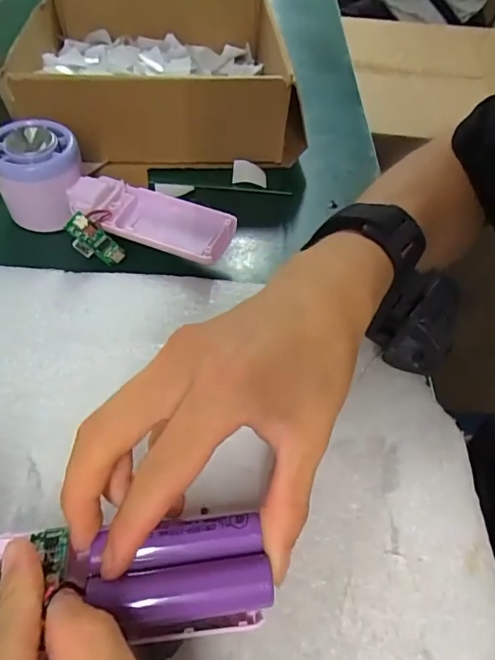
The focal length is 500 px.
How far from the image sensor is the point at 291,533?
19.2 centimetres

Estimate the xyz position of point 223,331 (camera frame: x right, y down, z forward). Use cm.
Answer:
(-0.9, 0.0, 18.9)

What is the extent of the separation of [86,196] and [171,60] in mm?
218

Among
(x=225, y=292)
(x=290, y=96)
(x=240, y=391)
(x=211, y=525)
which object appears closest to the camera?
(x=240, y=391)

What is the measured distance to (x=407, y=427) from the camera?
10.17 inches

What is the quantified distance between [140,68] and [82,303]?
0.274 meters

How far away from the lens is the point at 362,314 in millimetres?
223

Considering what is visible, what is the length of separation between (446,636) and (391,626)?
0.072 ft

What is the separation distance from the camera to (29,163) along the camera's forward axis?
12.41 inches

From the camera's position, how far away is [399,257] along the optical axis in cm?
25.5

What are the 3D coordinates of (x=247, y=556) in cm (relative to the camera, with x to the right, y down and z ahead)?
(0.0, 8.7, 19.4)

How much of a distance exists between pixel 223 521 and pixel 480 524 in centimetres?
12.1

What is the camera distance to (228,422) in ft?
0.566

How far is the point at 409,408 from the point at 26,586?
0.631ft

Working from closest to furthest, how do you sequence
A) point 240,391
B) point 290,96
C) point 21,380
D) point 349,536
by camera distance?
point 240,391 → point 349,536 → point 21,380 → point 290,96

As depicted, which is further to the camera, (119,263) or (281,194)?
(281,194)

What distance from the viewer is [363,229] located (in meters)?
0.251

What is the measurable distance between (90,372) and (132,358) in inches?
0.91

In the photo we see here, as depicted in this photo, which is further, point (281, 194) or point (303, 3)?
point (303, 3)

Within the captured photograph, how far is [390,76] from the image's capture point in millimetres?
725

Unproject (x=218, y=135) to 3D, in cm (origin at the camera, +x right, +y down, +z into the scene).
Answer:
(-2.3, -15.2, 38.5)

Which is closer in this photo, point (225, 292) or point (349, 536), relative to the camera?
point (349, 536)

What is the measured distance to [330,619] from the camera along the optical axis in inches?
7.97
